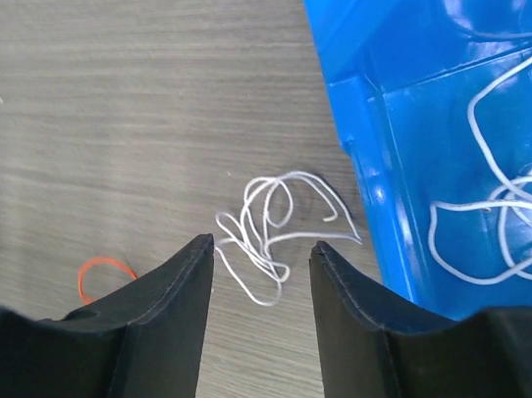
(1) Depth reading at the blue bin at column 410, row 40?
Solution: roughly 5.5 in
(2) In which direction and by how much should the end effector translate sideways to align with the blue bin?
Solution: right by 2.2 in
